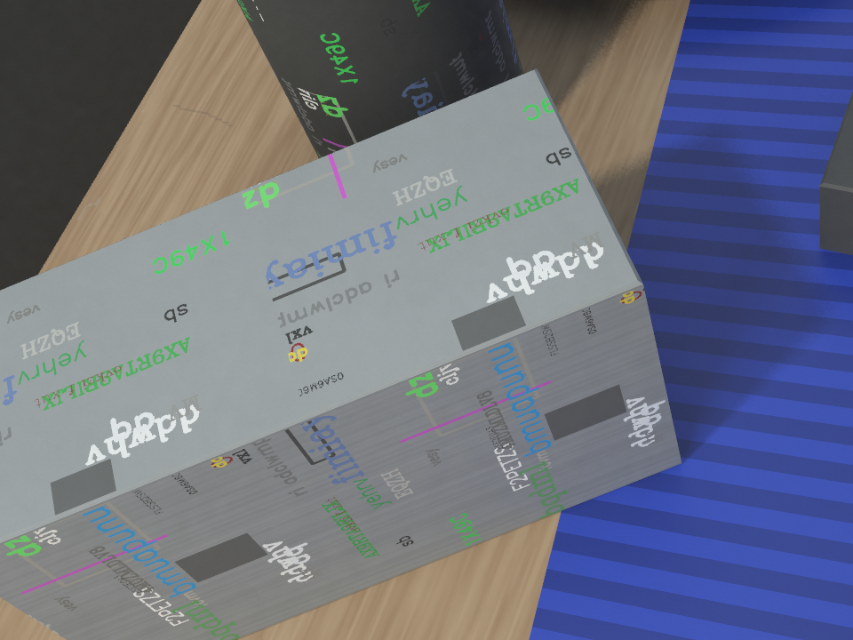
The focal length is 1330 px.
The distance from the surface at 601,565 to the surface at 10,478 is 147mm.
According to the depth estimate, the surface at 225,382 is 284mm from the camera.
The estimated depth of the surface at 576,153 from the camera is 292mm.
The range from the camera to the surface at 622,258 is 275mm.
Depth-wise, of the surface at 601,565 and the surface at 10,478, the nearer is the surface at 10,478.
